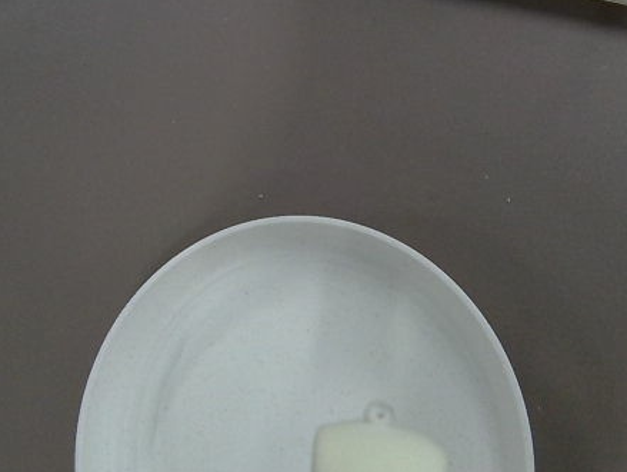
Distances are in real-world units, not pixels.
- How far apart, point to point, are the point at (297, 299) and the point at (366, 208)?
- Around 0.055 m.
- Estimate how far from the lens the point at (297, 299) is.
- The camera is 0.317 m from the point at (297, 299).
- Could you tell me how far apart the point at (22, 371) and the point at (617, 173) really are?
- My estimate is 0.313 m.
